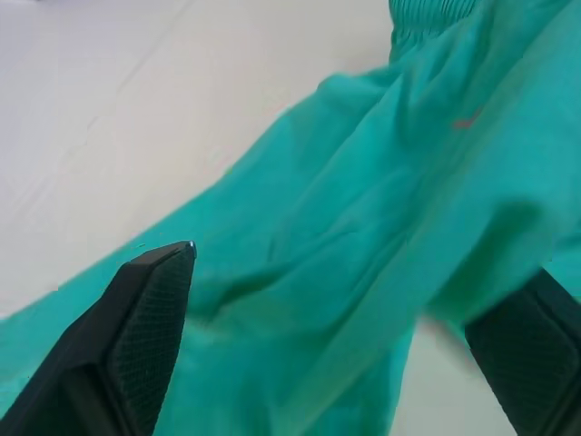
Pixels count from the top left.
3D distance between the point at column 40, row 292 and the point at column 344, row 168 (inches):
6.6
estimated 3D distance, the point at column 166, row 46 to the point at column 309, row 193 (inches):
10.0
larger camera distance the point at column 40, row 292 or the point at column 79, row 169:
point at column 79, row 169
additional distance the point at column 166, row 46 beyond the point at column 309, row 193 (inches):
6.6
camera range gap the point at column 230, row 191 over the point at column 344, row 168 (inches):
1.6
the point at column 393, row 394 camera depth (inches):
4.8
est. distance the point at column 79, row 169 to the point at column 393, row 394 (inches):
9.1
